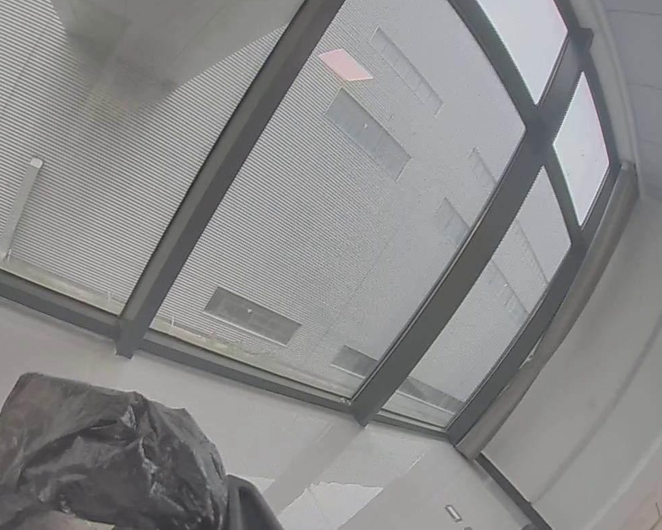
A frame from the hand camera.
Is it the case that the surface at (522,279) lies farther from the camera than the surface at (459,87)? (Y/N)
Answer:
Y
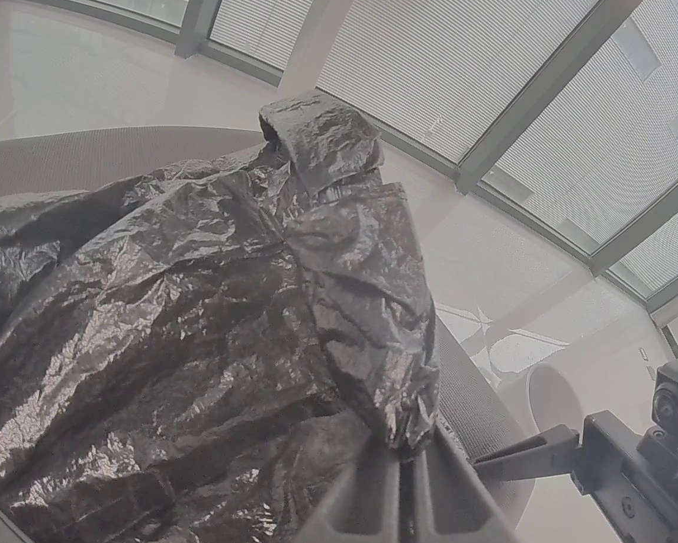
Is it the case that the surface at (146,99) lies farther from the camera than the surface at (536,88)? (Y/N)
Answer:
N
